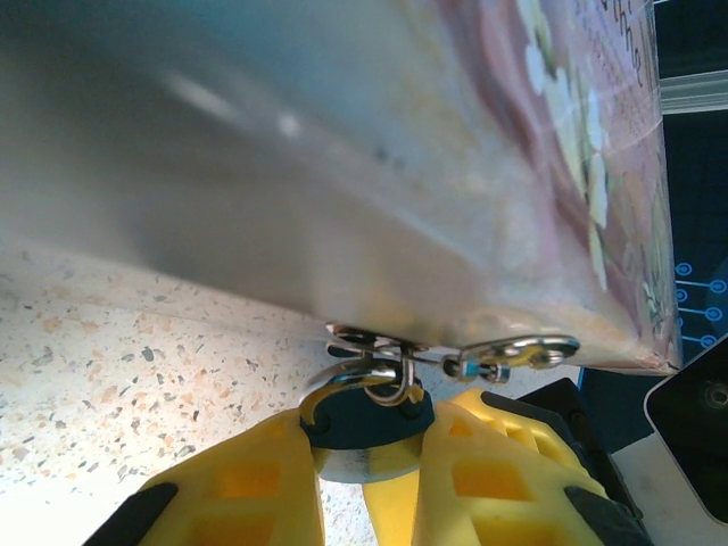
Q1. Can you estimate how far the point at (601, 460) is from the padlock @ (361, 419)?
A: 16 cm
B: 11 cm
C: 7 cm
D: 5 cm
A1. B

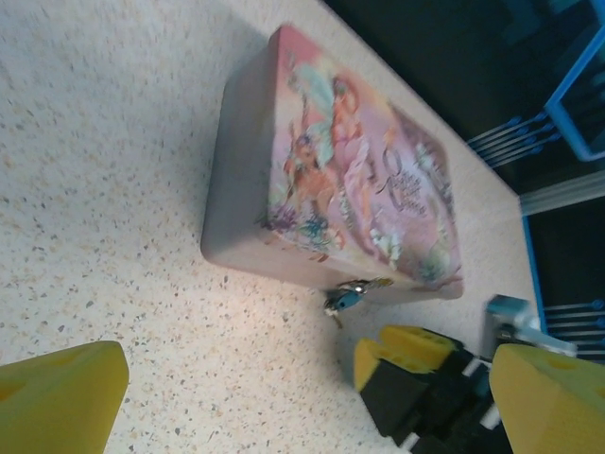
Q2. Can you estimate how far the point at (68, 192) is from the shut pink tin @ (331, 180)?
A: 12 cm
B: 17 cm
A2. B

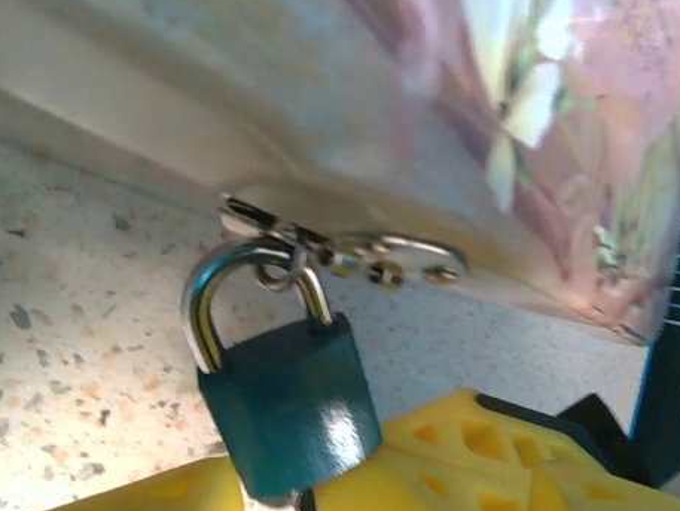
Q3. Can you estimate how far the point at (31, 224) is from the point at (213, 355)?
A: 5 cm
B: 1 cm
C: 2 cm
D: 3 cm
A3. A

